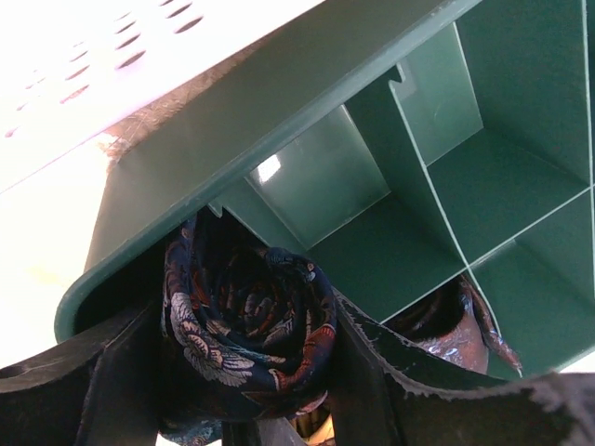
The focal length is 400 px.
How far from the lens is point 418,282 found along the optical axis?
18.5 centimetres

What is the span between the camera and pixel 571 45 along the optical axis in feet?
0.47

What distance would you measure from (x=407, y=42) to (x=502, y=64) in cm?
11.3

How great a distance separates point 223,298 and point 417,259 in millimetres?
106

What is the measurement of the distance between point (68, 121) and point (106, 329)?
0.05 m

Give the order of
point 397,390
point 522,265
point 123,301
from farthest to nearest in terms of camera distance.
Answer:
point 522,265
point 123,301
point 397,390

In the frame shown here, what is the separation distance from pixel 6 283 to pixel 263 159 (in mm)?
166

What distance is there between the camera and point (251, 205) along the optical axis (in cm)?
18.7

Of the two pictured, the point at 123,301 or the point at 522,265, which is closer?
the point at 123,301

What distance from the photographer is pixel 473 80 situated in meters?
0.20

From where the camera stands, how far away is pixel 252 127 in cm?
10.2

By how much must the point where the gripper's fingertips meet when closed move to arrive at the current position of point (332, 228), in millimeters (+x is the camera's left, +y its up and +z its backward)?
(-38, 22, -83)

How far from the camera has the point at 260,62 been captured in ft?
0.44

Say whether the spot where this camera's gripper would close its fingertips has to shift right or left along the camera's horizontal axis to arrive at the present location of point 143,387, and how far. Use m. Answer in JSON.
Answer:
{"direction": "left", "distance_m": 0.022}

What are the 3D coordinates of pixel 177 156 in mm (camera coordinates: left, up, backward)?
(37, 20, -121)

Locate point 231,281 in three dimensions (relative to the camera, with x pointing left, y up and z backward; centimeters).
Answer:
(2.1, -1.8, -12.6)

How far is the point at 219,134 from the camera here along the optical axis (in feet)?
0.37

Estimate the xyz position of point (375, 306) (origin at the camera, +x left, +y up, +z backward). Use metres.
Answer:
(-0.036, -0.039, -0.189)

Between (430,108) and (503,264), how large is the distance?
0.443 ft

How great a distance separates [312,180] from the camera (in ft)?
0.68

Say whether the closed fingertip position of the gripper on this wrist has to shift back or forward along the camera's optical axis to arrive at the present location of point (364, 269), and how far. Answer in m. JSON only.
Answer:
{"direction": "forward", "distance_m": 0.057}

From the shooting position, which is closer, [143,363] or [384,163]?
[143,363]

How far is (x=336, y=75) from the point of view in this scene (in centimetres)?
9.3

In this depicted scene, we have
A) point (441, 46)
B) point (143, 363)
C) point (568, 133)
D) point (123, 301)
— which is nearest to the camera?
point (143, 363)

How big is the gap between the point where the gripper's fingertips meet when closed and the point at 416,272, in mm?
84
